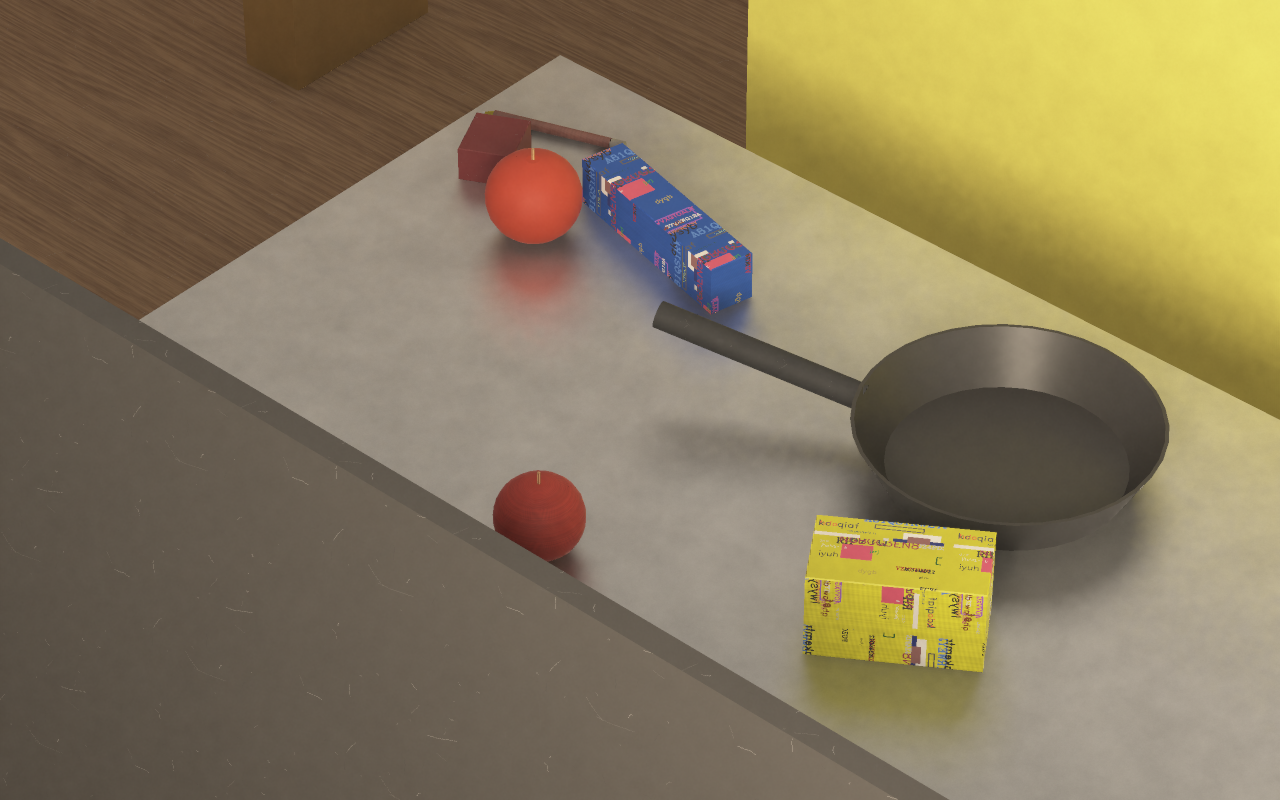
(1) What's the depth of the pan located at (984, 424) in this frame?
A) 6.5 meters
B) 3.2 meters
Solution: B) 3.2 meters
(2) How far into the scene is the block located at (490, 144), counting from the camera?
A) 3.5 meters
B) 6.1 meters
Solution: A) 3.5 meters
(3) The pen located at (564, 131) is how far from the camera?
A) 2.1 meters
B) 3.5 meters
Solution: B) 3.5 meters
(4) how far is the block located at (490, 144) from the box located at (667, 228) in real life
A) 0.3 meters
B) 0.2 meters
Solution: B) 0.2 meters
